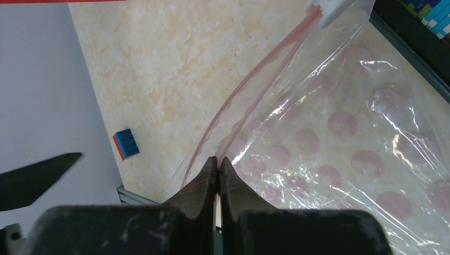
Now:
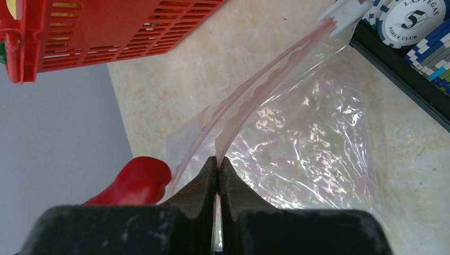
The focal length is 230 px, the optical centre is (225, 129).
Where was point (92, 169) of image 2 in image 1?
[59, 134]
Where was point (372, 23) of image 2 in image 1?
out of view
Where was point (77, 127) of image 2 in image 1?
[40, 88]
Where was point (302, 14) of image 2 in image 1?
out of view
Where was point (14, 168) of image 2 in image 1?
out of view
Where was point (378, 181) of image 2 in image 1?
[340, 141]
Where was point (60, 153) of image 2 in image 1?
[21, 115]
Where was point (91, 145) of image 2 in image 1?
[57, 108]
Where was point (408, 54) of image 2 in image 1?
out of view
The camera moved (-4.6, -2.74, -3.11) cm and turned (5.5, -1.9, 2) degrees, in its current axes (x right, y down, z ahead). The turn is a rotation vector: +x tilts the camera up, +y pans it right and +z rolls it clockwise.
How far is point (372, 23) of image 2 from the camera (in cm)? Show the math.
Match in image 1: out of view, so can't triangulate
Estimated depth ~ 17.7 cm
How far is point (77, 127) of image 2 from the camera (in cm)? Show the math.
Match in image 1: (40, 88)
Lens distortion: small
Corrected for the turn = (40, 88) rotated by (-5.5, 1.9, -2) degrees = (53, 117)
Parallax in x = 53 - 77 = -24 px
Pixels from centre = 53 - 225 = -172 px
Depth = (focal length * move right - pixels from centre * move ahead) / parallax = (230 * (-4.6) - (-172) * (-3.11)) / (-24) = (-1058 - 534.92) / (-24) = -1592.92 / (-24) = 66.4 cm
